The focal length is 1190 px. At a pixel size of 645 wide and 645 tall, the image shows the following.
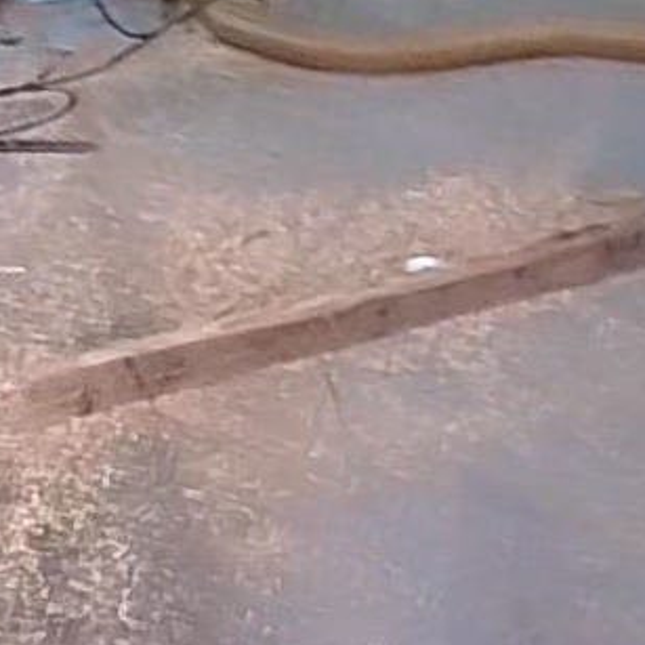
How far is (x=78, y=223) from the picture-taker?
9.598 feet

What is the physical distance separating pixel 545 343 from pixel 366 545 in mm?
641

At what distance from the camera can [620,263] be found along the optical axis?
2585mm

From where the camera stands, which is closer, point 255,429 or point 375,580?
point 375,580

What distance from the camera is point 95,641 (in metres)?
1.853

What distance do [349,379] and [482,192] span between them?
2.549ft

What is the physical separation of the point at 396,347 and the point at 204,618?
29.46 inches

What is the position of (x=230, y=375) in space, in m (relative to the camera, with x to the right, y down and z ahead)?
(-0.181, 0.104, 2.349)

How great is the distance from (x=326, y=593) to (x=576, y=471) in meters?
0.519

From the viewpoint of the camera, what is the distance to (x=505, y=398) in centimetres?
229.0

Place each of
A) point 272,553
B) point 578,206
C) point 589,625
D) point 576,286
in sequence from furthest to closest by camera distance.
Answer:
point 578,206
point 576,286
point 272,553
point 589,625

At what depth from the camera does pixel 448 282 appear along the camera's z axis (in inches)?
96.45

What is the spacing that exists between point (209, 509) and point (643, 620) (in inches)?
30.02

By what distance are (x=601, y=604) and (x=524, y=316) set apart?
0.763m

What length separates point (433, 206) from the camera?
2.840 meters

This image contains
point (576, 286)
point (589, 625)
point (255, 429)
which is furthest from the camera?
point (576, 286)

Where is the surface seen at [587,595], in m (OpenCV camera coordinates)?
(0.418, 0.432, 1.844)

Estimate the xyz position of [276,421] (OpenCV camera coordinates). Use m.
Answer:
(-0.087, 0.187, 2.245)

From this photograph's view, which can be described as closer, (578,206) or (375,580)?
(375,580)

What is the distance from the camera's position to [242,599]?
74.66 inches

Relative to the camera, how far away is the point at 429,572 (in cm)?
191.9

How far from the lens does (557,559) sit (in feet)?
6.286

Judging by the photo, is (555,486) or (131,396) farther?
(131,396)
